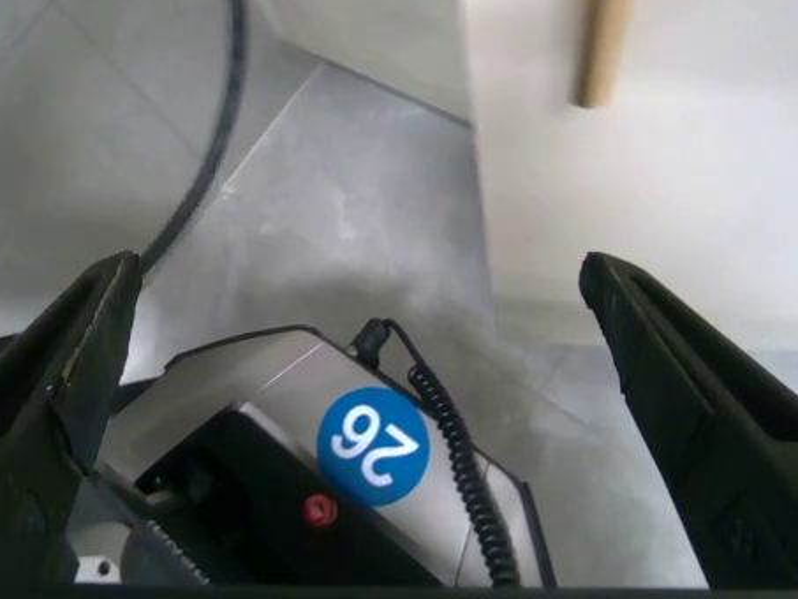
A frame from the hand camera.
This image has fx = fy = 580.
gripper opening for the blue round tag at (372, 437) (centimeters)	12
